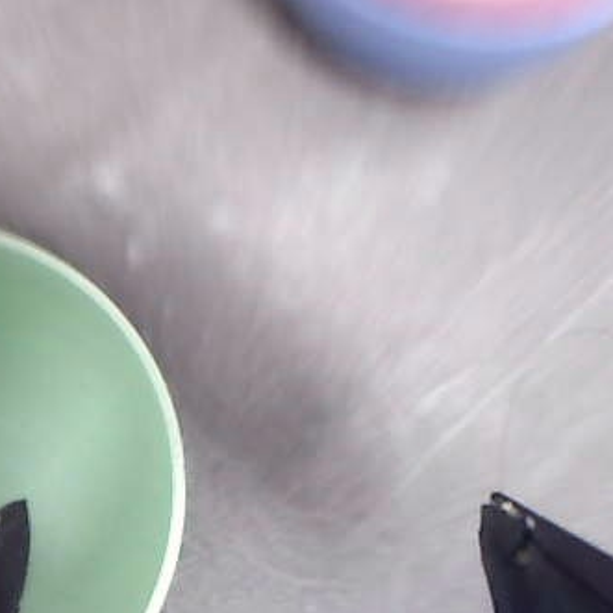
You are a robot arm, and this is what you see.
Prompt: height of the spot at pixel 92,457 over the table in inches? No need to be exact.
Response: Its height is 1 in.

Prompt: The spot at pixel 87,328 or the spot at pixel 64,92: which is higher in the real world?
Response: It's the spot at pixel 87,328.

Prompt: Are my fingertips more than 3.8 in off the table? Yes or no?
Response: yes

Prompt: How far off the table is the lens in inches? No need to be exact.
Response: It's 12 in up.

